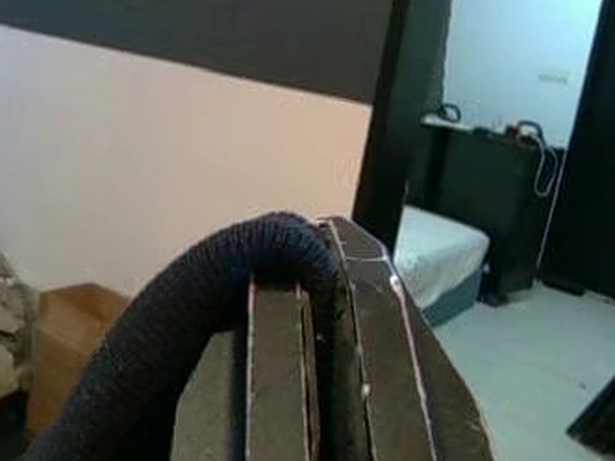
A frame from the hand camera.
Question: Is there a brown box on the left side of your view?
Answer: Yes, a brown box can be seen at the lower left.

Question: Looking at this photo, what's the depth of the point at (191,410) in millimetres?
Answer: 75 mm.

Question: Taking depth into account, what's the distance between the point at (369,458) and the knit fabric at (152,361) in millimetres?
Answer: 30 mm.

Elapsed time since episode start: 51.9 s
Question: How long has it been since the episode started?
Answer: 51.9 s

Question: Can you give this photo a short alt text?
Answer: A gripper holds up a piece of dark cloth in a room with pale walls and a black cabinet in the background.

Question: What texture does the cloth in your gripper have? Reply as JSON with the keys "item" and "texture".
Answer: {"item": "cloth", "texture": "ribbed knit"}

